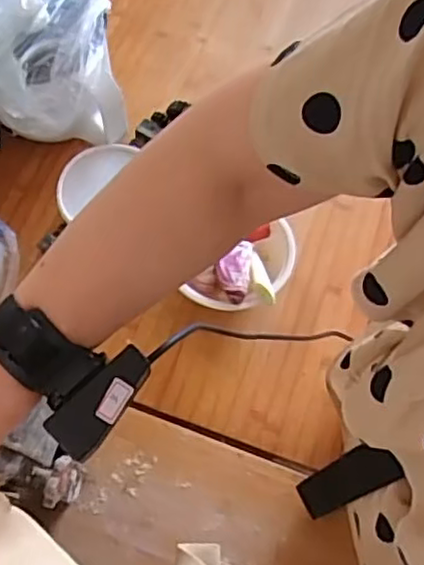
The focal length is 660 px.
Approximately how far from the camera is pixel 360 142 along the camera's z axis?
0.289 meters

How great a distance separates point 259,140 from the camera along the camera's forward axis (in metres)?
0.316

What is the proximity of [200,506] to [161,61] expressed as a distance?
60.4cm

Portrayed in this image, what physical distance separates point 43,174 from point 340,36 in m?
0.616

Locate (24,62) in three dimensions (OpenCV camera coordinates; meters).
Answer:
(-0.209, -0.245, 0.714)

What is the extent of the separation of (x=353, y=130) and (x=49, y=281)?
0.181 m

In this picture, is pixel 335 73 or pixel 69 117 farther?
pixel 69 117

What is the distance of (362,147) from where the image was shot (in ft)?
0.953

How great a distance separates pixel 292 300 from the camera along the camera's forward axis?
0.788 meters

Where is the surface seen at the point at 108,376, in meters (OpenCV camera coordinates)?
(-0.060, 0.054, 0.379)

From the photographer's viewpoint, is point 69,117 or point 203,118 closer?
point 203,118

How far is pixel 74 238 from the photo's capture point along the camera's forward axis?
0.362 m

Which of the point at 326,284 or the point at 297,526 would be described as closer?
the point at 297,526

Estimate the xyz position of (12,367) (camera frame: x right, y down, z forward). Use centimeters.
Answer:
(-10.9, 4.6, 35.4)

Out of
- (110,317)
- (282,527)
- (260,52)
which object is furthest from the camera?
(260,52)

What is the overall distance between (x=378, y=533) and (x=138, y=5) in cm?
82.5

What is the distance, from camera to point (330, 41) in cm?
29.1

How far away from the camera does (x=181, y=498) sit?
66.7 centimetres

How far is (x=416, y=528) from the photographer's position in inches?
13.89

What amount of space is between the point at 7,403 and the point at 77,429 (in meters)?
0.042

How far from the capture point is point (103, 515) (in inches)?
25.90

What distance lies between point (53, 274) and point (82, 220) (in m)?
0.034

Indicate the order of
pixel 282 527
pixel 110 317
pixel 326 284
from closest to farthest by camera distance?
1. pixel 110 317
2. pixel 282 527
3. pixel 326 284
